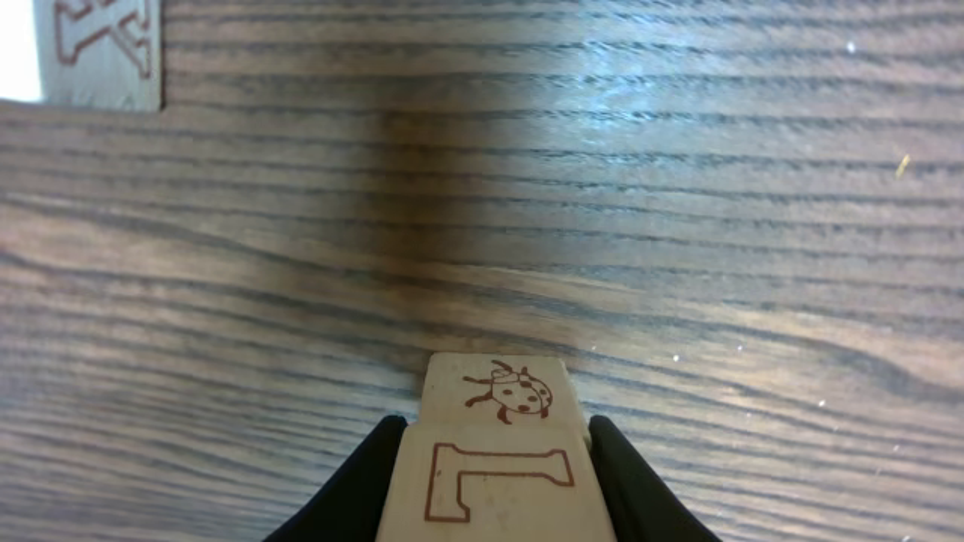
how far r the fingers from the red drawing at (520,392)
0.014 m.
